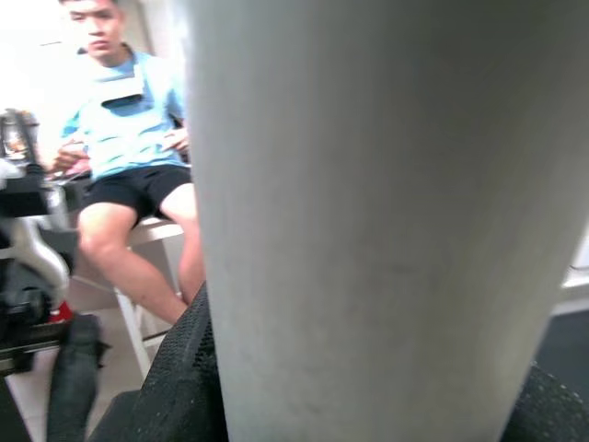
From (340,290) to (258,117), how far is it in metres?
0.03

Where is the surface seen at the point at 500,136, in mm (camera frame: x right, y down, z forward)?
(24, -9, 43)

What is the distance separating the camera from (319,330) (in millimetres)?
53

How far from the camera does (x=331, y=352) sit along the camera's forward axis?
0.178 feet

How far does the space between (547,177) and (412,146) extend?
18mm

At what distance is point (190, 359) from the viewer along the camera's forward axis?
0.212 ft

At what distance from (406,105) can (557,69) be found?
0.66 inches

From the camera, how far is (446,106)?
4.2 cm

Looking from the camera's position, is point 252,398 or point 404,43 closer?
point 404,43

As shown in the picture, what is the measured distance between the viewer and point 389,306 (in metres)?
0.05

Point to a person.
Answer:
(130,138)

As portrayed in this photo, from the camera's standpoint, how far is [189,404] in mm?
60

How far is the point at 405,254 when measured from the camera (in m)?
0.05

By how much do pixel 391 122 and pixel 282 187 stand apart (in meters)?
0.01

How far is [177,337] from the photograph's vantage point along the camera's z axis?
0.227ft

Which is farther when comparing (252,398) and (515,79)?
(252,398)

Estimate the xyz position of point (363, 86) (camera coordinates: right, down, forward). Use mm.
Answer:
(8, -15, 42)
